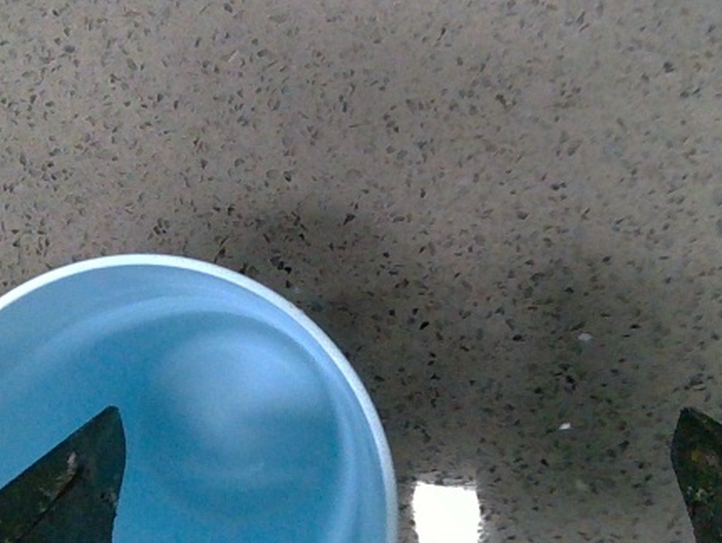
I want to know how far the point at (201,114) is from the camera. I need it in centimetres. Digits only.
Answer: 18.4
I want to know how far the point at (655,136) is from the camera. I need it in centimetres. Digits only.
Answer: 18.7
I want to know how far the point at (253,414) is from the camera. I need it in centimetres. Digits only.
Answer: 17.5
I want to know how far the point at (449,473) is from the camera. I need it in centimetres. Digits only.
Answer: 17.7
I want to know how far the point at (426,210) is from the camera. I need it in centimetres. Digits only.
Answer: 18.3
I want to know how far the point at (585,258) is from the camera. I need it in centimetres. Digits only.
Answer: 18.3
